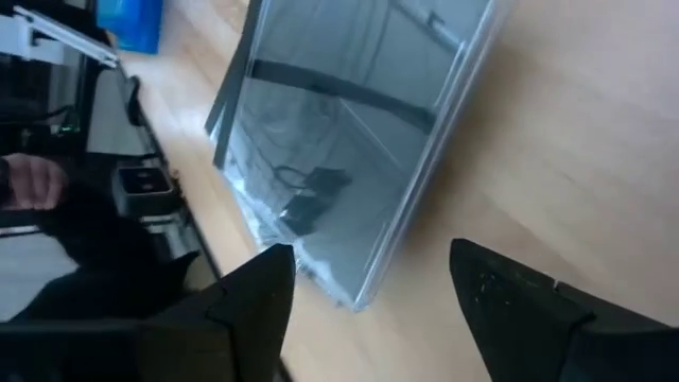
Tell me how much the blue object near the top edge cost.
The photo doesn't show what the blue object cost, so I can't tell.
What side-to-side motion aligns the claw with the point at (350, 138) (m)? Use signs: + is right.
-0.007
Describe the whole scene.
A tilted view shows a light wooden surface with a shiny, see-through object crossed by a dark band, and two black gripper fingers reach in from the bottom. A blue object sits near the top left. Along the left side, beyond the edge of the surface, there is a darker, cluttered background with part of a person's hand and dark sleeve.
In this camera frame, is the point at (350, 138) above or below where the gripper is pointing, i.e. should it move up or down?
up
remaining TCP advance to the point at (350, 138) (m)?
0.053
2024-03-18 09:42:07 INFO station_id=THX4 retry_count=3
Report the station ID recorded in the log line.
The station ID in the log line is THX4.
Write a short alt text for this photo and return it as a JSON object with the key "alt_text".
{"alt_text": "Tilted close-up view past two black gripper fingers toward a clear-sided, reflective object on a light wooden surface."}
